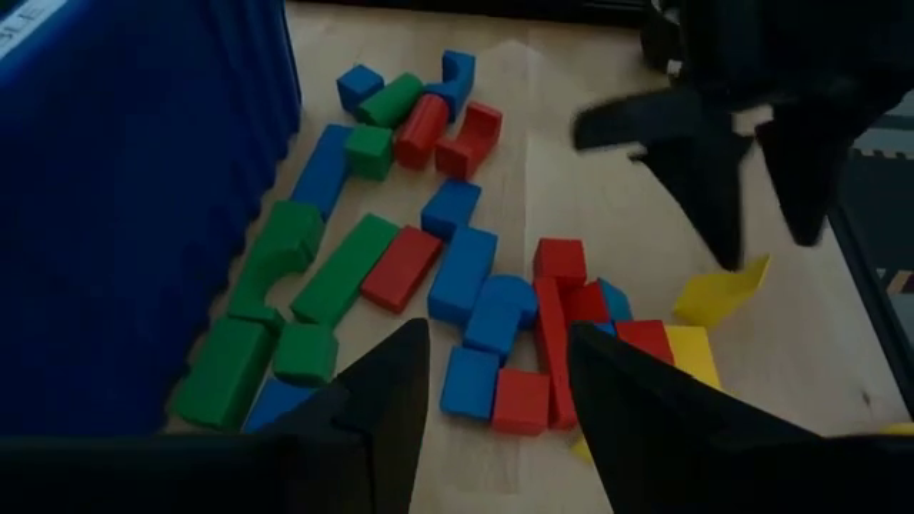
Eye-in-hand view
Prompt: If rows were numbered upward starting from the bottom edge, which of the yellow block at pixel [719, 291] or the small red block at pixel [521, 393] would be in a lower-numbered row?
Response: The small red block

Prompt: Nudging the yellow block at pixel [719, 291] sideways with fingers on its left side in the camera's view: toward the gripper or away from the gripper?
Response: Away from the gripper

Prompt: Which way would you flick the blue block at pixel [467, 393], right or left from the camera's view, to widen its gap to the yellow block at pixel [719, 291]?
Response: Left

